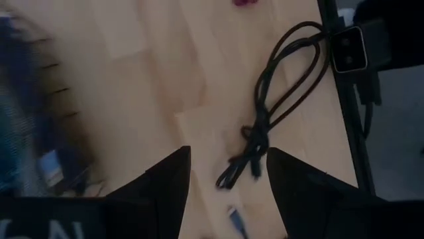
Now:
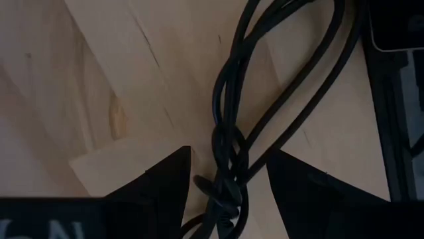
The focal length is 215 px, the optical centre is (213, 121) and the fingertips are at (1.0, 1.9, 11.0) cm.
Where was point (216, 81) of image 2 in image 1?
[258, 79]
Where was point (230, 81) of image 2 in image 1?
[264, 79]
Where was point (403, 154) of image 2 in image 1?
[360, 138]
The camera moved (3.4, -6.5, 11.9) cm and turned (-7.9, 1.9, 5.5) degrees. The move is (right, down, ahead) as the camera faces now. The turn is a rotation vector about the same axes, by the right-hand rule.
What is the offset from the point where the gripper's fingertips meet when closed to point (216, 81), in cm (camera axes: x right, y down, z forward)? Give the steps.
In image 1: (258, 79)
Lens distortion: small
Corrected for the turn = (258, 79) rotated by (7.9, -1.9, -5.5) degrees = (246, 44)
Parallax in y = 44 - 81 = -37 px
Pixels from centre = 44 - 121 = -77 px
Depth = (focal length * move down - pixels from centre * move ahead) / parallax = (215 * (-6.5) - (-77) * 11.9) / (-37) = (-1397.5 - (-916.3)) / (-37) = -481.2 / (-37) = 13.0 cm
Right of the camera = (x - centre x) * depth / focal length = (216 - 213) * 13.0 / 215 = 0.2 cm
Down from the camera = (y - centre y) * depth / focal length = (81 - 121) * 13.0 / 215 = -2.4 cm
From the fingertips = (right, down, depth) - fingertips = (0.2, -2.4, 13.0) - (1.0, 1.9, 11.0) = (-0.8, -4.3, 2.0) cm
Is that point where the fingertips would close? no
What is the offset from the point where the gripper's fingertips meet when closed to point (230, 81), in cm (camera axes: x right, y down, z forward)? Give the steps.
In image 1: (264, 79)
Lens distortion: small
Corrected for the turn = (264, 79) rotated by (7.9, -1.9, -5.5) degrees = (253, 43)
Parallax in y = 43 - 81 = -38 px
Pixels from centre = 43 - 121 = -78 px
Depth = (focal length * move down - pixels from centre * move ahead) / parallax = (215 * (-6.5) - (-78) * 11.9) / (-38) = (-1397.5 - (-928.2)) / (-38) = -469.3 / (-38) = 12.3 cm
Right of the camera = (x - centre x) * depth / focal length = (230 - 213) * 12.3 / 215 = 1.0 cm
Down from the camera = (y - centre y) * depth / focal length = (81 - 121) * 12.3 / 215 = -2.3 cm
From the fingertips = (right, down, depth) - fingertips = (1.0, -2.3, 12.3) - (1.0, 1.9, 11.0) = (0.0, -4.2, 1.3) cm
Is that point where the fingertips would close? no
